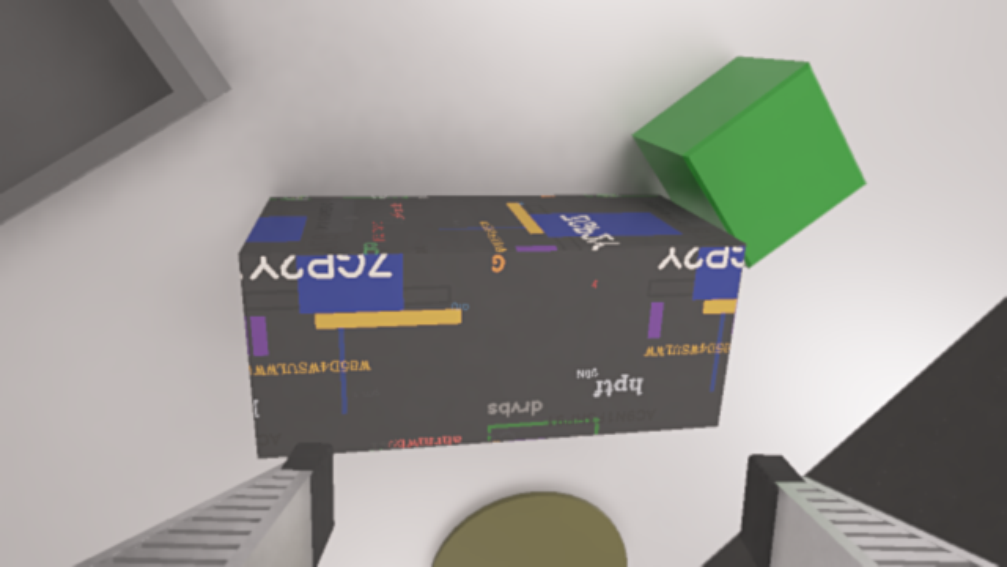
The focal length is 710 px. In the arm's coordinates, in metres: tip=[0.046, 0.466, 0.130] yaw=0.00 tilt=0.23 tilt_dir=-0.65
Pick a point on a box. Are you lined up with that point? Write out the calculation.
Box: at (483, 318)
Spot straight below the gripper: (481, 338)
Error right in the picture ≈ 0.001 m
Error up in the picture ≈ 0.007 m
Picture right, in the arm's axes = (cos(yaw), sin(yaw)) = (cos(0.00), sin(0.00)) = (1.000, 0.000)
Picture up, in the arm's axes = (-sin(yaw), cos(yaw)) = (0.000, 1.000)
Move = error right × picture right + error up × picture up = 0.001 × (1.000, 0.000) + 0.007 × (0.000, 1.000) = (0.001, 0.007) m
New position = tip + move = (0.046, 0.466) + (0.001, 0.007) = (0.047, 0.473) m
Length of the move = √(0.001² + 0.007²) = 0.007 m
Lined up (within 0.02 m)? 0.007 < 0.02, so yes
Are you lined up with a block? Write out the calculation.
Block: at (754, 151)
Spot straight below the gripper: (481, 338)
Error right in the picture ≈ 0.099 m
Error up in the picture ≈ 0.056 m
Picture right, in the arm's axes = (cos(yaw), sin(yaw)) = (cos(0.00), sin(0.00)) = (1.000, 0.000)
Picture up, in the arm's axes = (-sin(yaw), cos(yaw)) = (0.000, 1.000)
Move = error right × picture right + error up × picture up = 0.099 × (1.000, 0.000) + 0.056 × (0.000, 1.000) = (0.099, 0.056) m
New position = tip + move = (0.046, 0.466) + (0.099, 0.056) = (0.145, 0.522) m
Length of the move = √(0.099² + 0.056²) = 0.114 m
Lined up (within 0.02 m)? 0.114 ≥ 0.02, so no
